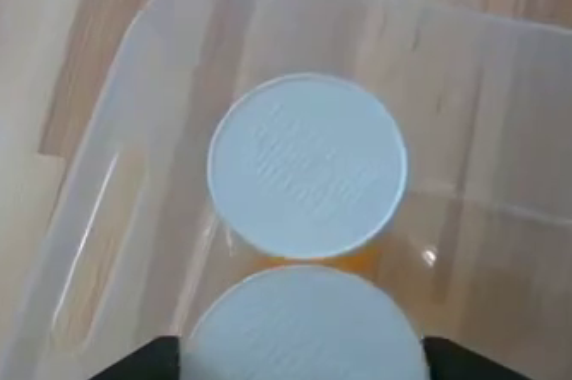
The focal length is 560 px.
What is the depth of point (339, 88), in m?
0.116
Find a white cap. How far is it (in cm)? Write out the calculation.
Location: (309, 163)
Endpoints: (208, 166), (406, 166)
Apparent size = 406 − 208 = 198 px
Actual size ≈ 4.0 cm
Depth = focal length × actual size / apparent size = 560 × 4.0 / 198 = 11.3 cm
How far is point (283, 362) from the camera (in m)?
0.097
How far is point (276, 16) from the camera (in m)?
0.204
